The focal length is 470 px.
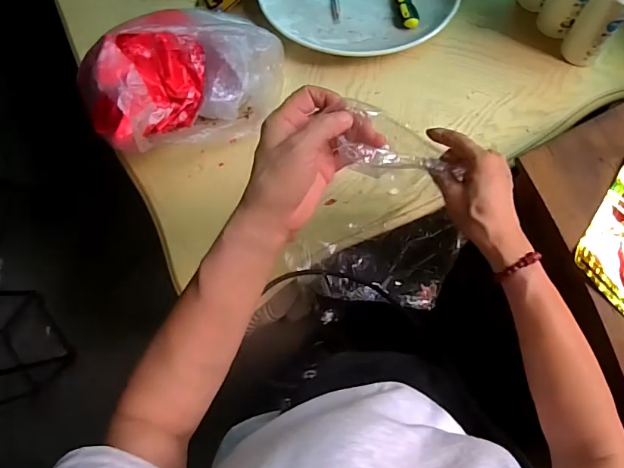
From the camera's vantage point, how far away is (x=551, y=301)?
0.35m

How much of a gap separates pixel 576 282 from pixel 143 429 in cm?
47.4

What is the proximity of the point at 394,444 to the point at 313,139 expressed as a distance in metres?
0.21

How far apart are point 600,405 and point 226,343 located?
0.31 m

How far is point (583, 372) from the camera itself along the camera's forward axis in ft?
1.06

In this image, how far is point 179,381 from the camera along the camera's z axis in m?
0.33

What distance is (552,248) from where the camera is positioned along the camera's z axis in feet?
1.64

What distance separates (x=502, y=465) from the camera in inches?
9.42

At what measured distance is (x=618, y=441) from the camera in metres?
0.29

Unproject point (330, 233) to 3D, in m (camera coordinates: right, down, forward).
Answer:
(0.023, -0.001, 0.588)

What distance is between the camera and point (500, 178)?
382 mm

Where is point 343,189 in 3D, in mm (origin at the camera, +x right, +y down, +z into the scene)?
(42, -60, 625)

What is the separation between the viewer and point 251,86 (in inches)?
24.26

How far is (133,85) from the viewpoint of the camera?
1.413 feet

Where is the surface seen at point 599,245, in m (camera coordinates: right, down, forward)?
(0.331, 0.002, 0.465)
